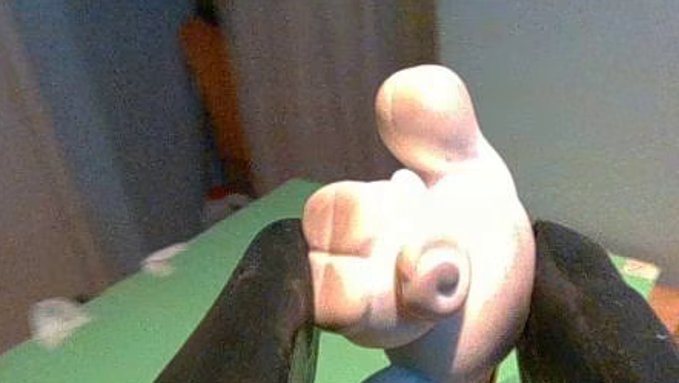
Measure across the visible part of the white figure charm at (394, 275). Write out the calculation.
Real size ~ 3.2 cm
Endpoints: (315, 293), (534, 245)
Apparent size = sqrt((534 - 315)**2 + (293 - 245)**2) = 224 px
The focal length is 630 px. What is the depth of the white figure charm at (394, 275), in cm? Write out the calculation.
Depth = focal length * real size / apparent size = 630 * 3.2 / 224 = 9.0 cm
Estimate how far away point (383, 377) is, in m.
0.093
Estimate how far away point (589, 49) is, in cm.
54.4
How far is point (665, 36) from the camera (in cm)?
50.1
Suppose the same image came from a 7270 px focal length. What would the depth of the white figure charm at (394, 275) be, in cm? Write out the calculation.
Depth = focal length * real size / apparent size = 7270 * 3.2 / 224 = 103.9 cm
